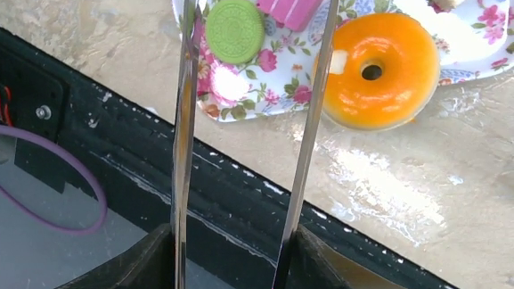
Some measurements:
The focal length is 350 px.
After a vertical flip of this frame, where would the orange donut appear: left or right?
(1) left
(2) right
2

For the slowest grab of the orange donut, should the gripper parked at the left or right edge of the picture be used?
(1) left
(2) right
1

To centre the floral tray at pixel (473,35), which direction would be productive to pan, right or left?
(1) left
(2) right
2

